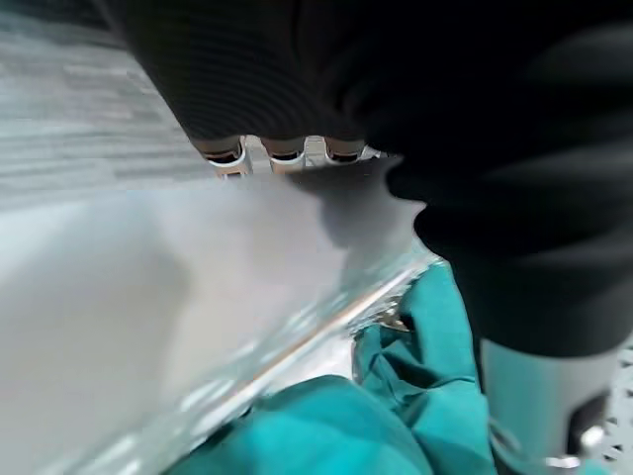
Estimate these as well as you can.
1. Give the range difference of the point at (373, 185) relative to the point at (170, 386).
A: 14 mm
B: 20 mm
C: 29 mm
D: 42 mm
D
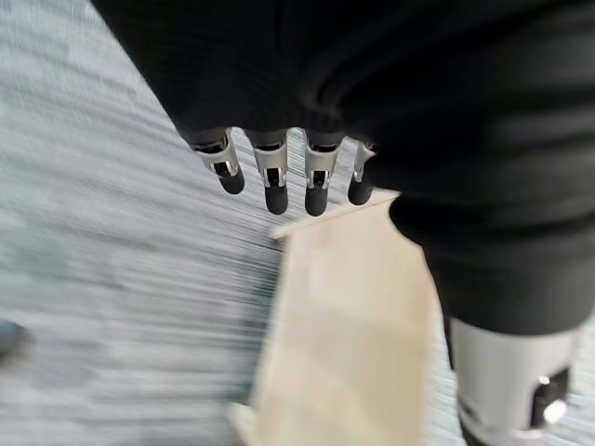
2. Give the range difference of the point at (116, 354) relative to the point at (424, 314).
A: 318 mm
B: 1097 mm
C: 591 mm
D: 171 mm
D
